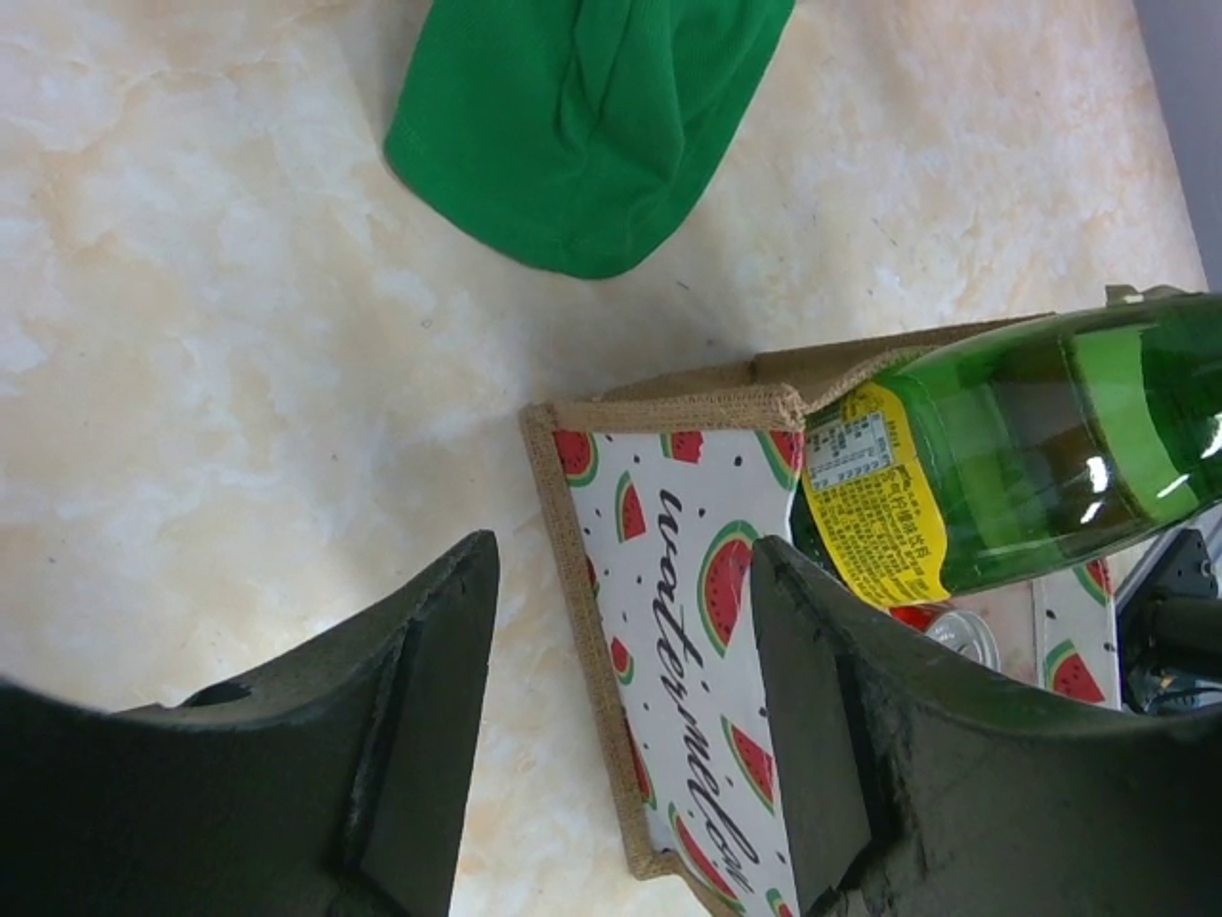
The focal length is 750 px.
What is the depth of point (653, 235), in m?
0.346
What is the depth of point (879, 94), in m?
0.435
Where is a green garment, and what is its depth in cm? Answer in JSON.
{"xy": [562, 125], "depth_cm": 30.0}
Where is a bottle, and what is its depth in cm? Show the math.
Location: (1016, 453)
Endpoints: (986, 333), (1046, 572)
Apparent span = sqrt((1046 - 986)^2 + (572 - 333)^2) = 246 px
Actual span: about 6.3 cm
Depth = focal length * actual span / apparent span = 750 * 6.3 / 246 = 19.2 cm
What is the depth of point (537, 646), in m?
0.320
